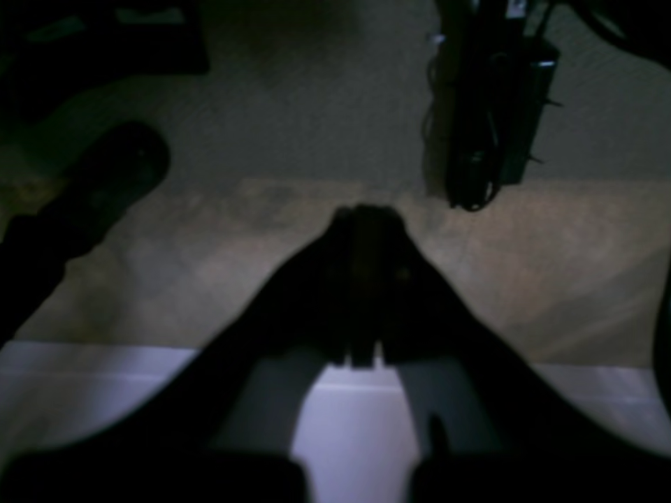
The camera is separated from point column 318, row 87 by 49 cm.
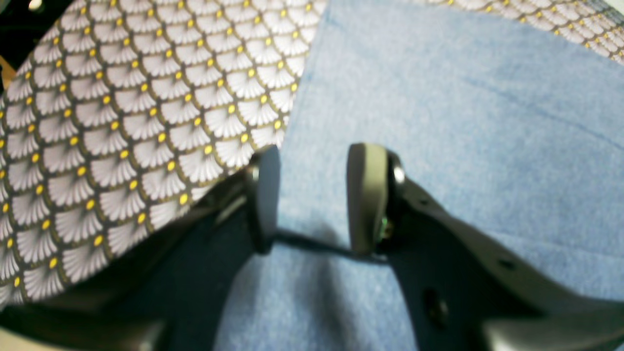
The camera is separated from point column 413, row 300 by 9 cm.
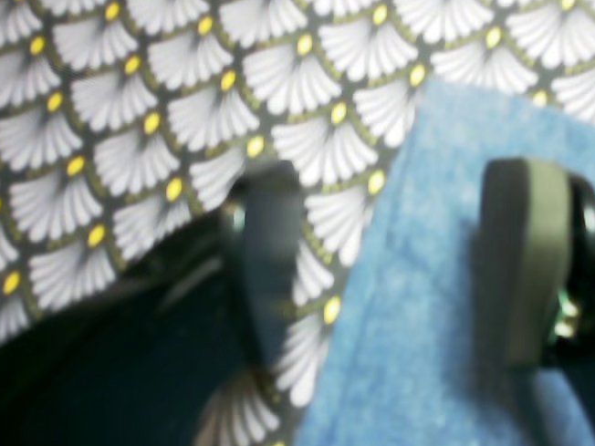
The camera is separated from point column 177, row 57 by 18 cm.
